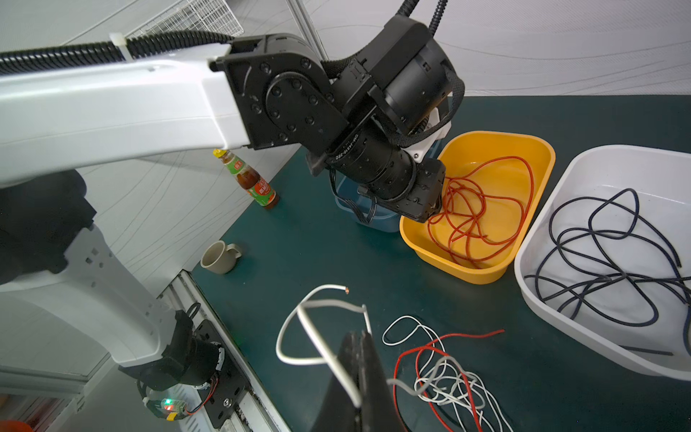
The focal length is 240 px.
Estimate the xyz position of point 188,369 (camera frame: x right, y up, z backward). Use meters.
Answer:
(-0.256, -0.231, -0.379)

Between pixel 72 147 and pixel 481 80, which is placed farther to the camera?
pixel 481 80

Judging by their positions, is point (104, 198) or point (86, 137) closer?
point (86, 137)

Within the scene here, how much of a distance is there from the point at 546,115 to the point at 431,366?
1.648 ft

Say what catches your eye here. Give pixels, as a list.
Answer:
- white cable (311,324)

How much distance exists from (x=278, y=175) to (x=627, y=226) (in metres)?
0.753

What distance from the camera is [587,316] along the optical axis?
11.38 inches

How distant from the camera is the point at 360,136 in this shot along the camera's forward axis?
0.213 metres

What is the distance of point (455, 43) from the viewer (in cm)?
56.4

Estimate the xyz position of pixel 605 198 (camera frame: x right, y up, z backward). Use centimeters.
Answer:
(37.0, 1.7, -35.1)

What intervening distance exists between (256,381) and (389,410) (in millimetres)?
436

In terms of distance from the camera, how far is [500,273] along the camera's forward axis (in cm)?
32.8

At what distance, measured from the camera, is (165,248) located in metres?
0.625

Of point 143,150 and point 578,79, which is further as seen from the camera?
point 578,79

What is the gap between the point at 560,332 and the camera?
0.291 m

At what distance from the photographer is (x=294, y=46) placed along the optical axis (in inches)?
6.78

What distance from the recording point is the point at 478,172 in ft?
1.535

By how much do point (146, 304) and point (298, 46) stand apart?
357 mm
